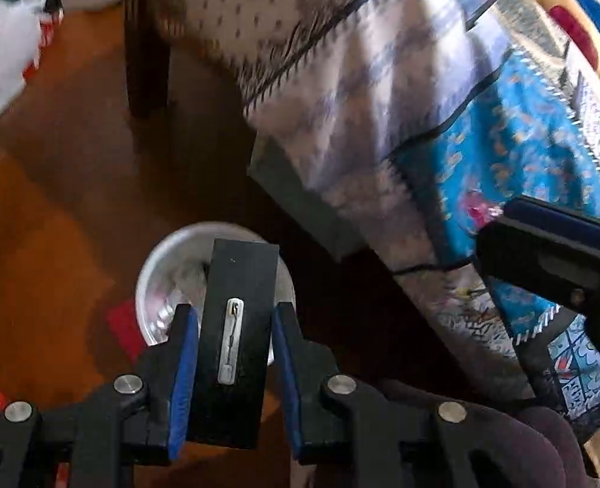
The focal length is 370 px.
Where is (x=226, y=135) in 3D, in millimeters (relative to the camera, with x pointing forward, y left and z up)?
(671, 138, 208)

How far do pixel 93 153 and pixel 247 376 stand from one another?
60.8 centimetres

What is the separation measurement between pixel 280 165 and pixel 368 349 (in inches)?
14.91

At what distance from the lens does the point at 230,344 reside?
11.5cm

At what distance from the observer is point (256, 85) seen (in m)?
0.287

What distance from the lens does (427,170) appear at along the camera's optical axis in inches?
11.01

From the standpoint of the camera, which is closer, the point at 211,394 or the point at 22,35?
the point at 211,394

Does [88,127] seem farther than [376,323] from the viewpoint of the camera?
No

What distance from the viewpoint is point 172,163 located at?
0.619 metres

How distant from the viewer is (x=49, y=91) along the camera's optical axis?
0.550 metres

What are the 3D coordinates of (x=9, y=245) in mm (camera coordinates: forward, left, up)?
(475, 483, -9)

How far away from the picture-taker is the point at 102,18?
62.4cm

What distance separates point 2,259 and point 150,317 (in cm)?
32.3

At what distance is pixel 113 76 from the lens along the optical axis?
60.8 centimetres

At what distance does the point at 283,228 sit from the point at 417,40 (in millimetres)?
471

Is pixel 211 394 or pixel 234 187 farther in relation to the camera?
pixel 234 187

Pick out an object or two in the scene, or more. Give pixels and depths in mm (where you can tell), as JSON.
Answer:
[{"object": "patterned blanket", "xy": [355, 36], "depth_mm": 226}, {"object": "flat black card", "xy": [234, 346], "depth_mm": 116}, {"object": "white bowl", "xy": [164, 275]}, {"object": "brown floor", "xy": [45, 221], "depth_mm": 509}]

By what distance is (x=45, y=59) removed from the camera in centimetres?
55.6
